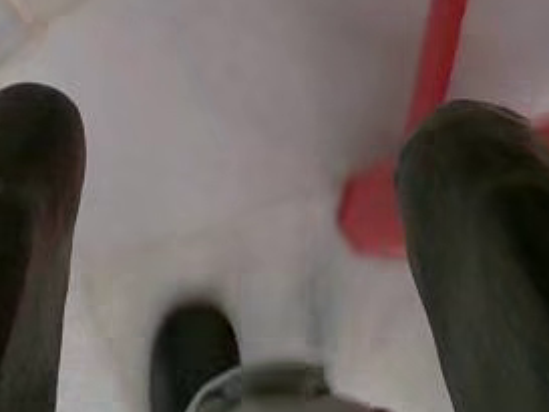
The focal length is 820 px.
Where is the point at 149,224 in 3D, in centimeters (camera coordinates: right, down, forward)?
(-10.4, 1.5, 68.1)

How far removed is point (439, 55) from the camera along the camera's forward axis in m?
0.591

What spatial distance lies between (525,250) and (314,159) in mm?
629

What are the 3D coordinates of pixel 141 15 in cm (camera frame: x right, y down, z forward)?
(-11.3, -16.1, 68.1)

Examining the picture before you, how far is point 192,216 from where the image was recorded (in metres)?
0.687

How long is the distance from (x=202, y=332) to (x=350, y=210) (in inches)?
6.05

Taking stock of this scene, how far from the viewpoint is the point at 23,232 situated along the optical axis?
7.0cm

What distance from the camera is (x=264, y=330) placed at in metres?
0.698

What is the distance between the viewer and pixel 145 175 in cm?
68.1

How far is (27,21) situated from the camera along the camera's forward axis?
2.184 ft

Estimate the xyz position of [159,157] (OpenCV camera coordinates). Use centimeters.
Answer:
(-9.6, -4.0, 68.3)

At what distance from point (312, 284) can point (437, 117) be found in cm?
60.4

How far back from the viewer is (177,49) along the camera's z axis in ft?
2.251

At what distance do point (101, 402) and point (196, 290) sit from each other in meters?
0.117

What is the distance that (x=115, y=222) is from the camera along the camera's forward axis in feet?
2.221

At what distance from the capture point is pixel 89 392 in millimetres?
674
